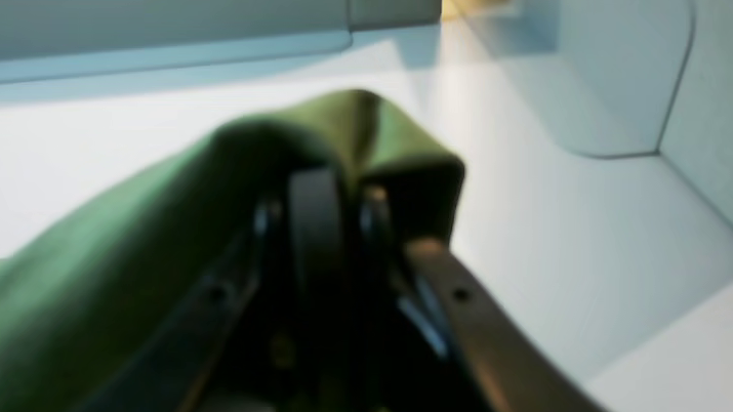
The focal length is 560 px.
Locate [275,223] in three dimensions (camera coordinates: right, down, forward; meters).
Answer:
(-0.016, 0.003, 0.099)

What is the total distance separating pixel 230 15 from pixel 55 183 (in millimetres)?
295

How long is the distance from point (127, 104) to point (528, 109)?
351 millimetres

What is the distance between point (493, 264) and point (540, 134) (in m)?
0.161

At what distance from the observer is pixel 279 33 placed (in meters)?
0.627

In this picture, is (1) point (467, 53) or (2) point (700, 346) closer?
(2) point (700, 346)

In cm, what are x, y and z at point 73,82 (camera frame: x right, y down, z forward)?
(-29.2, -12.2, 55.8)

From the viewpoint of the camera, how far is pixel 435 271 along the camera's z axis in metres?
0.087

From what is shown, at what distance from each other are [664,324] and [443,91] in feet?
0.946

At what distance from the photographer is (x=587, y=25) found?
483 mm

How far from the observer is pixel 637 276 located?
11.85 inches

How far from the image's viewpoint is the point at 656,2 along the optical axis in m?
0.389

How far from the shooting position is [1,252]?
0.324 metres

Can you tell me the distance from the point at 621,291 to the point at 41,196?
36.9 cm

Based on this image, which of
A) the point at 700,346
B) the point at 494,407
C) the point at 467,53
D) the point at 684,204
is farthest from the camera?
the point at 467,53

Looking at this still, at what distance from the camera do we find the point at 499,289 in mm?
293

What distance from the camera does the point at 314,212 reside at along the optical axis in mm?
96

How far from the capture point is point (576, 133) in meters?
0.429

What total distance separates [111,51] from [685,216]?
567 mm

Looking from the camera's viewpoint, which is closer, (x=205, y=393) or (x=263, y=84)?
(x=205, y=393)

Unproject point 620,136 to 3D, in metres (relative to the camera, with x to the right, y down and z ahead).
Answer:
(0.184, -0.049, 0.421)

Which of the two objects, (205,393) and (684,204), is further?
(684,204)

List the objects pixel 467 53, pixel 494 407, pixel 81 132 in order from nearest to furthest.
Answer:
pixel 494 407
pixel 81 132
pixel 467 53
